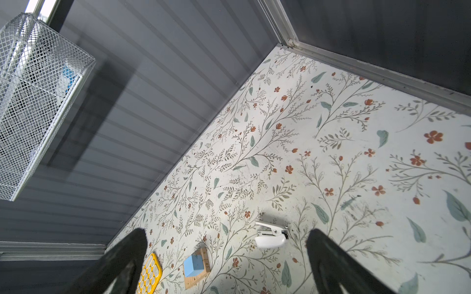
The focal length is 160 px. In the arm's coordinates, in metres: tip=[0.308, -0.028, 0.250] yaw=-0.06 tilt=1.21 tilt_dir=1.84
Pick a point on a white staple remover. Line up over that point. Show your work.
White staple remover: pixel (270, 235)
Going straight down, the gripper lands at: (331, 254)
Offset right in the image ≈ -0.085 m
Offset up in the image ≈ 0.030 m
Image right, in the arm's axes = (cos(yaw), sin(yaw)) = (cos(-0.06), sin(-0.06)) = (0.998, -0.060)
Image up, in the arm's axes = (-sin(yaw), cos(yaw)) = (0.060, 0.998)
Move = offset right × image right + offset up × image up = -0.085 × (0.998, -0.060) + 0.030 × (0.060, 0.998) = (-0.083, 0.035) m
Goal = tip + move = (0.308, -0.028) + (-0.083, 0.035) = (0.225, 0.007) m
Length of the move = √((-0.083)² + 0.035²) = 0.090 m
Lined up before the move (within 0.02 m)? 0.090 ≥ 0.02, so no
